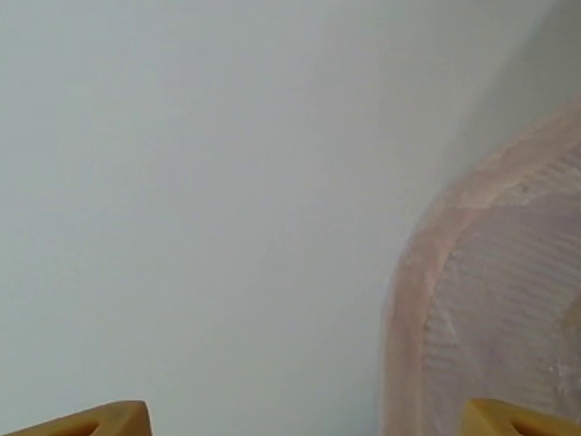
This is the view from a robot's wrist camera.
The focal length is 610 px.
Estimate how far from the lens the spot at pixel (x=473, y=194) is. roughly 27.3 cm
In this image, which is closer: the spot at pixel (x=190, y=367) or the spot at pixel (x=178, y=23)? the spot at pixel (x=178, y=23)
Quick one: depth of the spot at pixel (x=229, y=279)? roughly 56.6 cm
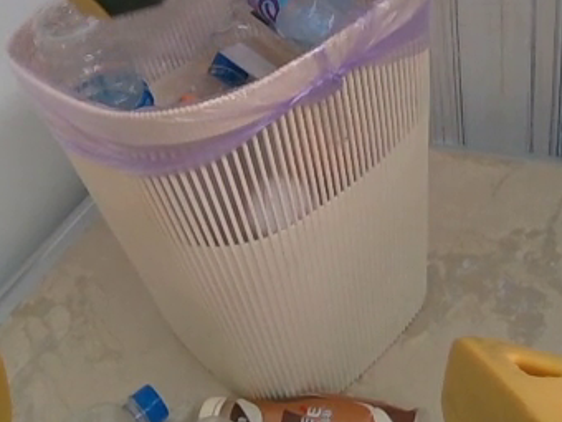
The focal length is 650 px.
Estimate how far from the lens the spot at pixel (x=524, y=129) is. roughly 73.7 cm
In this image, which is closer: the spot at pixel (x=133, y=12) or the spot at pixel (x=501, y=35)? the spot at pixel (x=133, y=12)
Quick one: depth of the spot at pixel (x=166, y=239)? roughly 40.6 cm
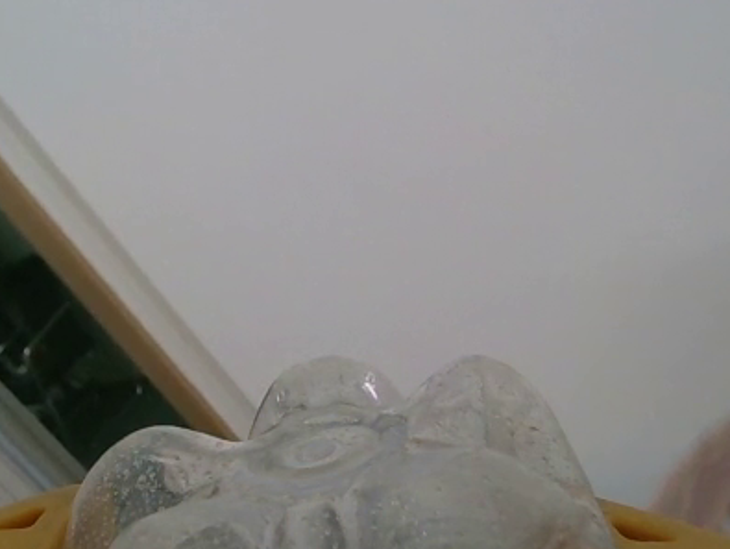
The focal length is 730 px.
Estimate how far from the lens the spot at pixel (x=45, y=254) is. roughly 74.1 cm
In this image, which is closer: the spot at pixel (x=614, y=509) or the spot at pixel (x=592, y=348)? the spot at pixel (x=614, y=509)
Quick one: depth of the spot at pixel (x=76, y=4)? roughly 51.5 cm
